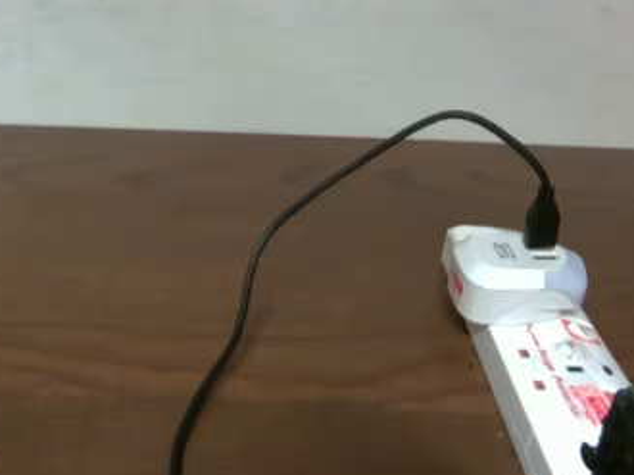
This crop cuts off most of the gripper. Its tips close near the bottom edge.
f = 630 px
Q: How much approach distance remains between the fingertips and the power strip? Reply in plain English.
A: The axial distance from the jaws to the power strip is 0.176 m.
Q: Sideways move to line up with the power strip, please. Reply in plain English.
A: The lateral offset of the power strip from the gripper fingertips is 0.136 m to the right.
